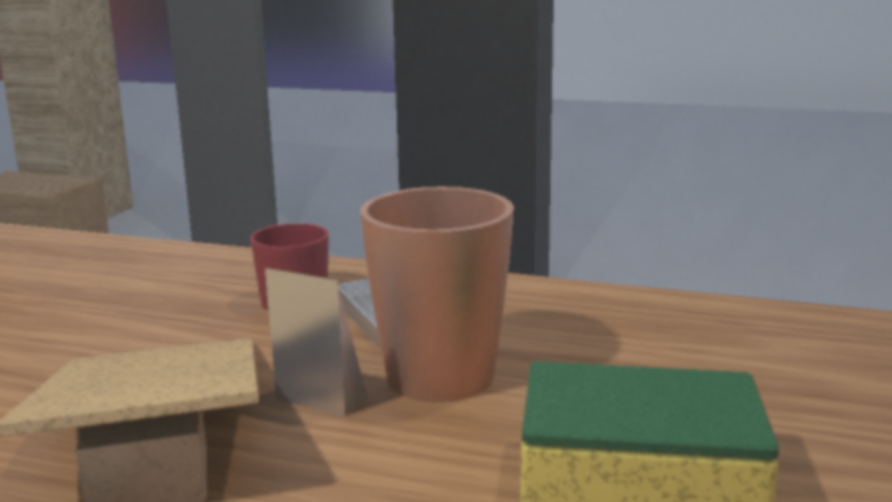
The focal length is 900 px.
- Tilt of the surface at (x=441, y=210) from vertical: 3°
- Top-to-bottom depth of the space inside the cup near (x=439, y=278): 9cm
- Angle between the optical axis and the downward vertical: 70°
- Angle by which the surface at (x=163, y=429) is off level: 1°
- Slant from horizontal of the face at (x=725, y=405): 0°
